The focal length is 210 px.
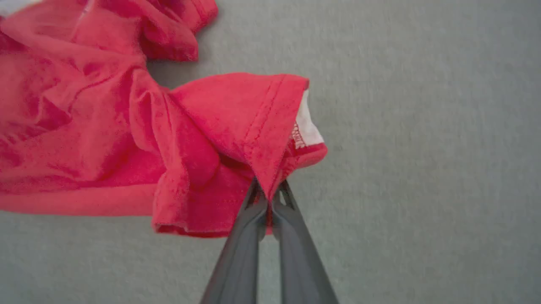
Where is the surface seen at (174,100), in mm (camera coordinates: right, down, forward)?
(-55, -30, 122)

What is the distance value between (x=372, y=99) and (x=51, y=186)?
25.9 cm

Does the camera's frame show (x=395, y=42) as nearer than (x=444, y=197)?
No

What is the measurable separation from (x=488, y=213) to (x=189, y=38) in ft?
0.882

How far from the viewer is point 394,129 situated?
161 millimetres

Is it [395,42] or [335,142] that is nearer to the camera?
[335,142]

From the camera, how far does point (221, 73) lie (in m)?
0.175

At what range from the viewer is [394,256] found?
0.474 feet

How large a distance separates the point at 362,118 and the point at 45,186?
25.0 centimetres

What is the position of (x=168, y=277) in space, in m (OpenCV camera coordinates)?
(-0.073, 0.092, 0.150)

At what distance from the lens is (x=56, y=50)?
141 mm

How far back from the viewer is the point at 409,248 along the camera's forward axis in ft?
0.477

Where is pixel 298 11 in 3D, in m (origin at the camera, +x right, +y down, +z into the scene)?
(0.028, -0.130, 0.190)

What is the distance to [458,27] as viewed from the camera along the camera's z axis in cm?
18.4

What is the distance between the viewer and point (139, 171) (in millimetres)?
150

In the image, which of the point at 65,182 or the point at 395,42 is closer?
the point at 65,182

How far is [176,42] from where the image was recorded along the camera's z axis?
163 mm

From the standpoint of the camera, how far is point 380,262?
0.144m

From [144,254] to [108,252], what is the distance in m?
0.029

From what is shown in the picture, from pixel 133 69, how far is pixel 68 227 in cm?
13.5

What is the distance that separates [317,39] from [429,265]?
0.645 feet
